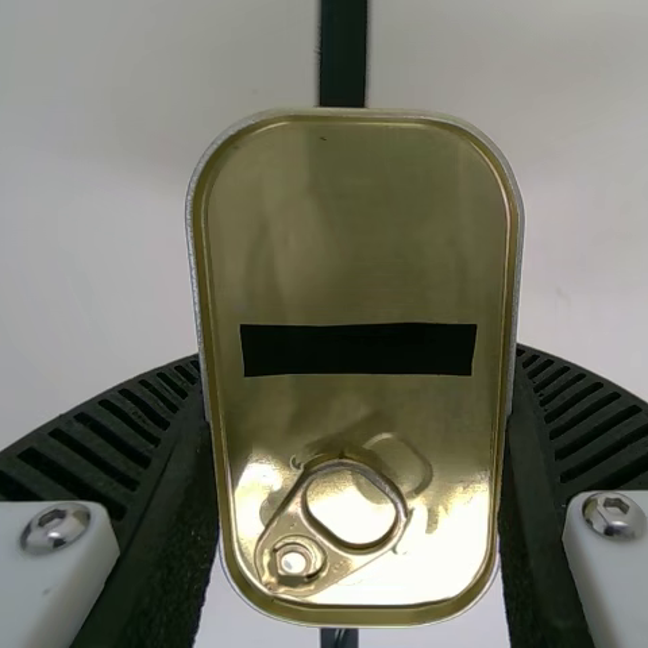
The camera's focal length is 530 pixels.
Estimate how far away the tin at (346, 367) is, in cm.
9.0
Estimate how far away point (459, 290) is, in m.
0.088
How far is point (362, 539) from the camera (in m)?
0.095
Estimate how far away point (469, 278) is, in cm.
8.8
